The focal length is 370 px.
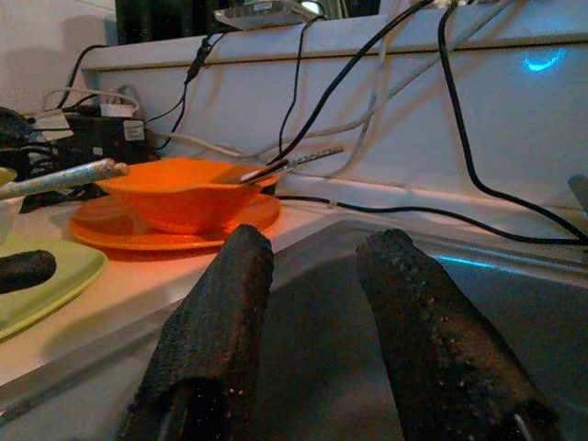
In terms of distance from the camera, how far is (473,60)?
0.382m

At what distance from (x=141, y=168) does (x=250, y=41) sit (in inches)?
9.23

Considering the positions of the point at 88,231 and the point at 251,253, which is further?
the point at 88,231

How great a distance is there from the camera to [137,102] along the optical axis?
2.282 ft

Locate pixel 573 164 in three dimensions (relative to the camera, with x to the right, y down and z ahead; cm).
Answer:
(26.9, -4.9, 35.6)

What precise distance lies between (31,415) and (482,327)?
0.193 metres

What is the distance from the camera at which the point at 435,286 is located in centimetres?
7.2

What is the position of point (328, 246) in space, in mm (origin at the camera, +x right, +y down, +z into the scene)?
(34, 31, 371)

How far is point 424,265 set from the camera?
0.079m

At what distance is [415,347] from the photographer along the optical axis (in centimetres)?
6.9

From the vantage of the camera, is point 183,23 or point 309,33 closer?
point 309,33

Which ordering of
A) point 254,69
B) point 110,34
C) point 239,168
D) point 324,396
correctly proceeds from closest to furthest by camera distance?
1. point 324,396
2. point 239,168
3. point 254,69
4. point 110,34

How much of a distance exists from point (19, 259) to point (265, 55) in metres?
0.403

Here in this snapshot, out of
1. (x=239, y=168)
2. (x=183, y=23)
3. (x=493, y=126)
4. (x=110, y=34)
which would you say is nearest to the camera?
(x=493, y=126)

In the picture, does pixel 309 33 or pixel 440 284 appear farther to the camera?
pixel 309 33

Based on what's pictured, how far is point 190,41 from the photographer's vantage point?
1.855ft

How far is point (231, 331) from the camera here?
0.064 meters

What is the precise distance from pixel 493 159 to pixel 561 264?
124 millimetres

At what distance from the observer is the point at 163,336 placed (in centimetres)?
6.6

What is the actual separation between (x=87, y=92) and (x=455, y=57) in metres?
0.630

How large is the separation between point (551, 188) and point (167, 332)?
1.373 feet

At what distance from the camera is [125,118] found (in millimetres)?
617

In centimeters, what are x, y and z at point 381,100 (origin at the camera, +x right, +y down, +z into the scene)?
(10.2, -13.5, 43.5)
